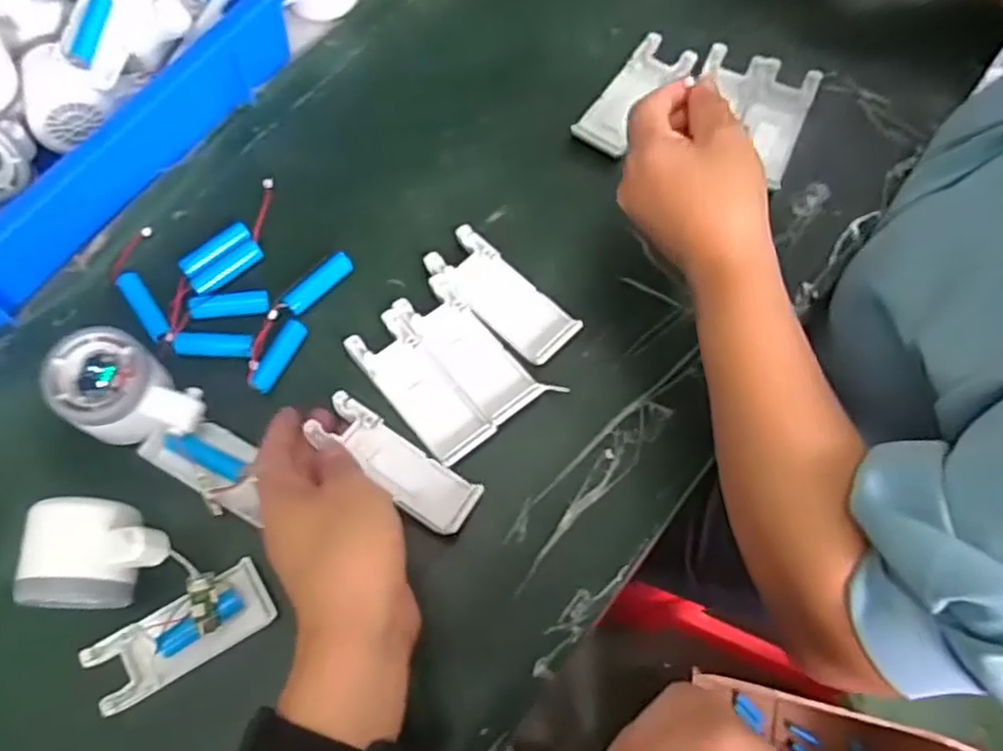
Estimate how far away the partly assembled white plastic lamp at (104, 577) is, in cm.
37.6
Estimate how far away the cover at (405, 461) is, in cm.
40.4
